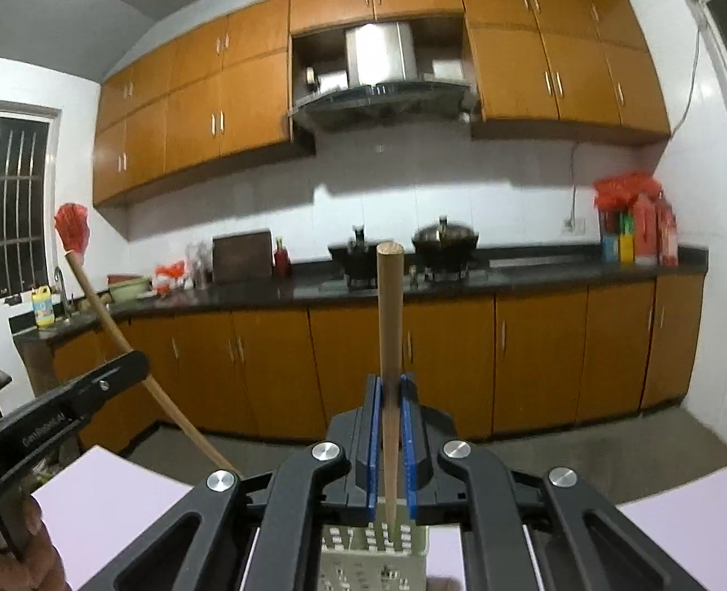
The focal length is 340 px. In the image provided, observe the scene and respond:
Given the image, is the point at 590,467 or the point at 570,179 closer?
the point at 590,467

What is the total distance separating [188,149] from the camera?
161.8 cm

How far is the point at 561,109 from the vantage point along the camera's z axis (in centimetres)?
125.1

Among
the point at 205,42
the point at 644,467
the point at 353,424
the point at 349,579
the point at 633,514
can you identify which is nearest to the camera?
the point at 353,424

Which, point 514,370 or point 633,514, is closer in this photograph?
point 633,514

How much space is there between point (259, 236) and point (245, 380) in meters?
0.875

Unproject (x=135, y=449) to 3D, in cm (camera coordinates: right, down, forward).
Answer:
(-133.9, 87.2, 150.3)

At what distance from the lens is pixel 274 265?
1994mm

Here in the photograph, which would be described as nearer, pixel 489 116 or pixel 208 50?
pixel 489 116

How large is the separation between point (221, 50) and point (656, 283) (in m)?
2.583

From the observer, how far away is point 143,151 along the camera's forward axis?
1678 mm

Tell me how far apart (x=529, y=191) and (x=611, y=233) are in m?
0.541

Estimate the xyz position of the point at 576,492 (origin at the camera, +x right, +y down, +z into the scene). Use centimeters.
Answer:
(4.5, 4.3, 5.4)

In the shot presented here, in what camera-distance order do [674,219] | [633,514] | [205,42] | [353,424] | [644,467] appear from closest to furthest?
[353,424]
[633,514]
[644,467]
[674,219]
[205,42]

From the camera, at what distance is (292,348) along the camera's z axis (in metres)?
1.477

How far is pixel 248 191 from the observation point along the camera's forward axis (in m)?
1.997

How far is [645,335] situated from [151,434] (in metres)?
2.753

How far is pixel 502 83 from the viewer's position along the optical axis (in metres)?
1.286

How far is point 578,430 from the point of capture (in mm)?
1347

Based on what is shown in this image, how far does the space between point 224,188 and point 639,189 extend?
248.6 cm

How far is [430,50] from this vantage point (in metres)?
1.633

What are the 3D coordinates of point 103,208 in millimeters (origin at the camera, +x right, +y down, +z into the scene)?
(-1970, -647, 1953)

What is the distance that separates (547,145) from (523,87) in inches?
19.24
